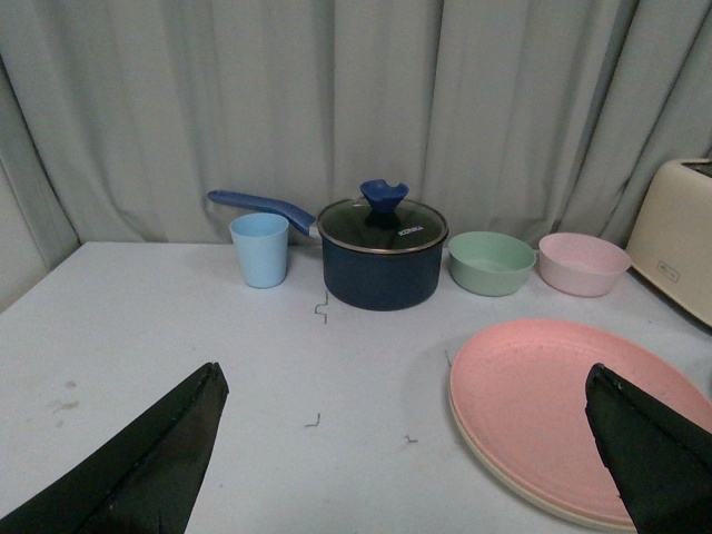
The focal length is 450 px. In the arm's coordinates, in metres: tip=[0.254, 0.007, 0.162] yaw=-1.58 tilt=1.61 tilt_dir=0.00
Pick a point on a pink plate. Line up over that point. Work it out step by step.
Pink plate: pixel (517, 377)
Where the gripper would land: below the image
Error right in the image ≈ 0.164 m
Error up in the image ≈ 0.267 m
Image right, in the arm's axes = (cos(yaw), sin(yaw)) = (cos(-1.58), sin(-1.58)) = (-0.009, -1.000)
Image up, in the arm's axes = (-sin(yaw), cos(yaw)) = (1.000, -0.009)
Move = error right × image right + error up × image up = 0.164 × (-0.009, -1.000) + 0.267 × (1.000, -0.009) = (0.266, -0.166) m
New position = tip + move = (0.254, 0.007) + (0.266, -0.166) = (0.520, -0.159) m
Distance to move = √(0.266² + (-0.166)²) = 0.314 m
Lined up already (within 0.02 m)? 0.314 ≥ 0.02, so no
